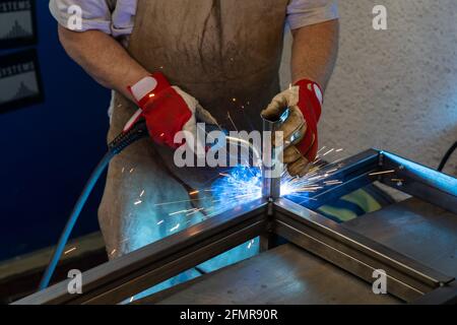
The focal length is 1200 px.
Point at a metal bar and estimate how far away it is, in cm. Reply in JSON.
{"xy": [160, 258], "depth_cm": 234.8}
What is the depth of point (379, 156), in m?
2.775
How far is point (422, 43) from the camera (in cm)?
340.1
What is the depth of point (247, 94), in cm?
298.6
